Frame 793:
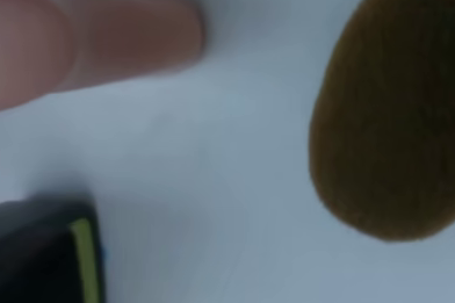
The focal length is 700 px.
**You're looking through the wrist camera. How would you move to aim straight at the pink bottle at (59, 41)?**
Left by 61 millimeters, then up by 24 millimeters

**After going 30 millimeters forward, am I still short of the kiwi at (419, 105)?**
Yes

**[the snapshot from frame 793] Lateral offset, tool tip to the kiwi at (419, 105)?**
Right by 20 millimeters

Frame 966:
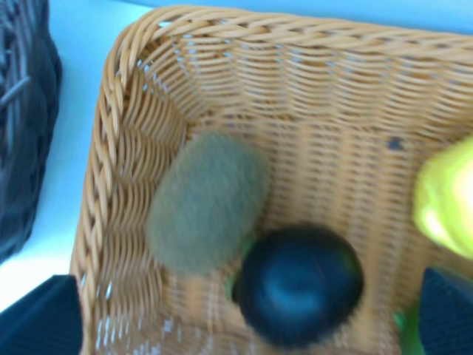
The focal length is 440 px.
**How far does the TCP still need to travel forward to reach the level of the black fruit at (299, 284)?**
67 millimeters

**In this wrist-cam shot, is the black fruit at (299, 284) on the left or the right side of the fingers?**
Right

